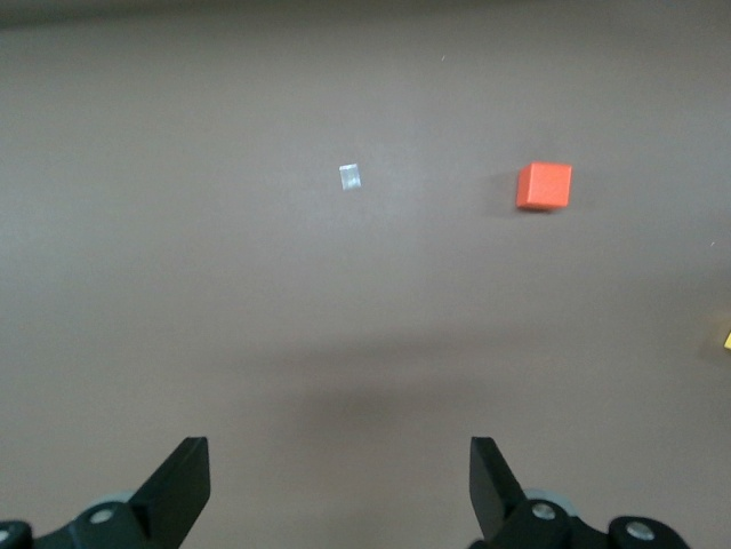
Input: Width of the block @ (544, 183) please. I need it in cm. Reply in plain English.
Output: It's about 6.0 centimeters across.
